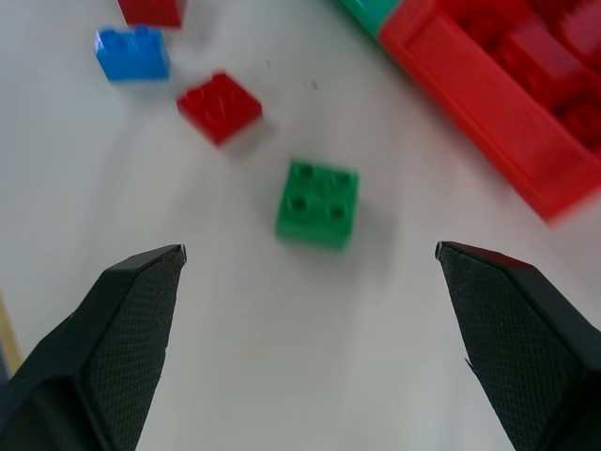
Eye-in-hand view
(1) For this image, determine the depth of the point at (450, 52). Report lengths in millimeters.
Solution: 174 millimeters.
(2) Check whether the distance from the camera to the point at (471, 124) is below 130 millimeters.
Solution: No.
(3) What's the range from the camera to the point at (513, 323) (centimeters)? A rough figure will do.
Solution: 7 centimeters.
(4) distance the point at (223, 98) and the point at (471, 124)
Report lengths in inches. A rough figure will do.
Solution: 5 inches.
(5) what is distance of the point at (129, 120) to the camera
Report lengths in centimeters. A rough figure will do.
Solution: 19 centimeters.
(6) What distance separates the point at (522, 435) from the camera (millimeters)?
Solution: 67 millimeters.
